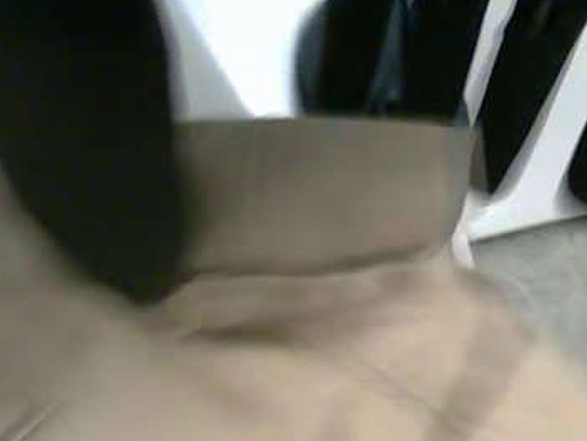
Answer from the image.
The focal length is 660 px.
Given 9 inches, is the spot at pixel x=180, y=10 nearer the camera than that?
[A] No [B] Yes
A
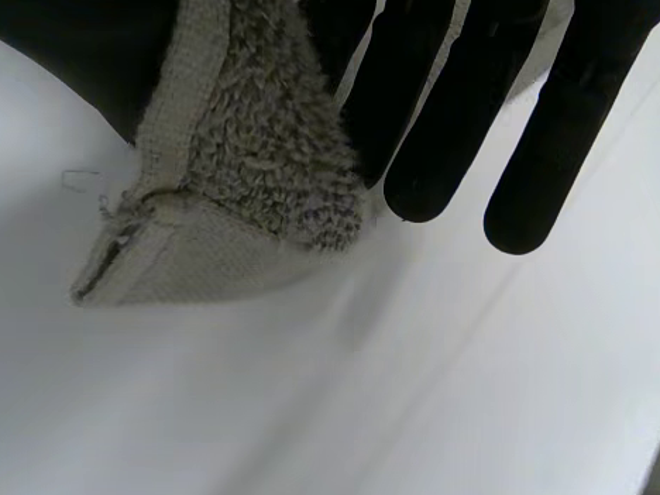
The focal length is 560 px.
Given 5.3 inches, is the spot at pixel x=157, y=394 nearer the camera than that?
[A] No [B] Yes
A
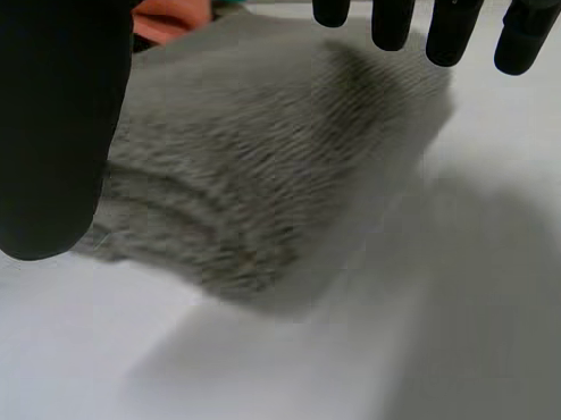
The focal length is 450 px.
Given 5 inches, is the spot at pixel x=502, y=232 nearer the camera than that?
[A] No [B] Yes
A
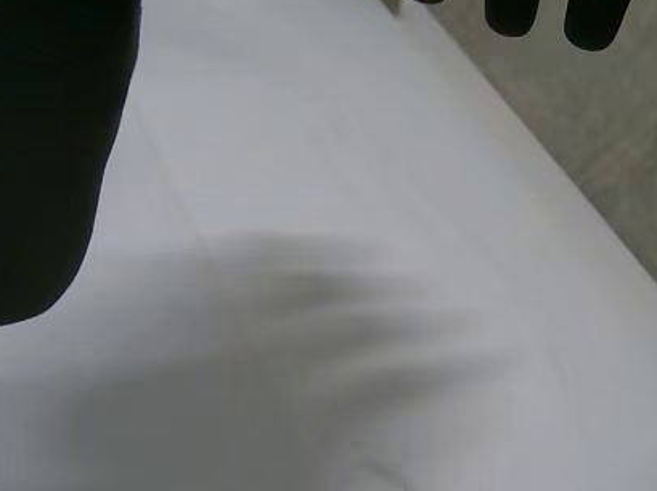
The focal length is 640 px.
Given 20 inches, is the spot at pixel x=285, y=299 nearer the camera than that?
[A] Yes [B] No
A
